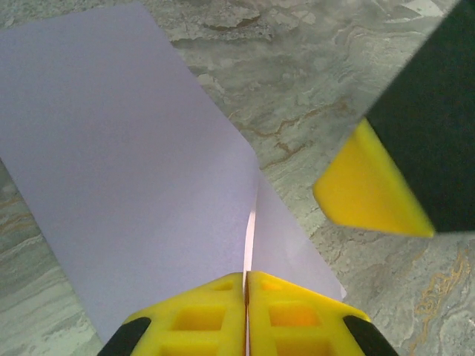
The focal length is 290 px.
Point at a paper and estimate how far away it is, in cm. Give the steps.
Location: (137, 179)
Opposite edges: (44, 235), (236, 130)
Apparent span = √((236 - 44)² + (235 - 130)²) = 219 px
True span ≈ 10.1 cm
Depth = focal length × true span / apparent span = 290 × 10.1 / 219 = 13.4 cm
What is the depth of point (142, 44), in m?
0.16
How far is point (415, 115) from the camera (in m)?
0.07
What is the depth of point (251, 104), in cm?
16.5
